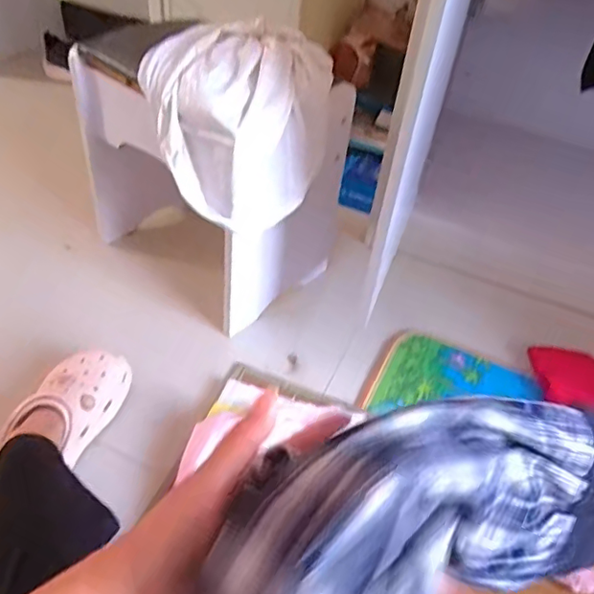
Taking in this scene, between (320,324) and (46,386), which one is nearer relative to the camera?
(46,386)

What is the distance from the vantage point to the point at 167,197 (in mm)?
1088

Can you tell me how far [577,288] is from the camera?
1.269 meters

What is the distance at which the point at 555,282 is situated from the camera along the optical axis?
129.3 cm

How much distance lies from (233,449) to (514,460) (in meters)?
0.143

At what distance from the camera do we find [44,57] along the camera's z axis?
1636 mm

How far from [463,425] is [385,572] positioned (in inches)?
3.56

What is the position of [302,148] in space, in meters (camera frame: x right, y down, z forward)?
(0.007, -0.203, 0.763)

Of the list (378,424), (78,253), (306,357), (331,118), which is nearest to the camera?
(378,424)

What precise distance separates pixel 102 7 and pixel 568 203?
1504mm

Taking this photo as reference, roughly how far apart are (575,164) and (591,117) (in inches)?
4.14

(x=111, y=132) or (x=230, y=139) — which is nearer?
(x=230, y=139)

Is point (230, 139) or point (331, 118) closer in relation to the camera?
point (230, 139)

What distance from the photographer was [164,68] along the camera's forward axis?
0.739 m

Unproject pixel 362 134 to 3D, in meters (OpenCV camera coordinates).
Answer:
(0.151, -0.374, 1.286)

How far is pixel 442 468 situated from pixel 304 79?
2.069 ft

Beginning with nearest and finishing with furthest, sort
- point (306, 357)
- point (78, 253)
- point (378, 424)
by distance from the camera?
1. point (378, 424)
2. point (306, 357)
3. point (78, 253)

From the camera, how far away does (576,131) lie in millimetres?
1196

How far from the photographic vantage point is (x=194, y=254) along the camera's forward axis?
1157mm

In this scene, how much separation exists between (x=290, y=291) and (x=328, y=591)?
0.805 m

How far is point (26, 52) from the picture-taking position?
1.636 m

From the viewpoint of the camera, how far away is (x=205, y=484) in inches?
10.16

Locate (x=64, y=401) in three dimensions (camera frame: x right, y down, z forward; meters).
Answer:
(-0.292, 0.132, 0.702)
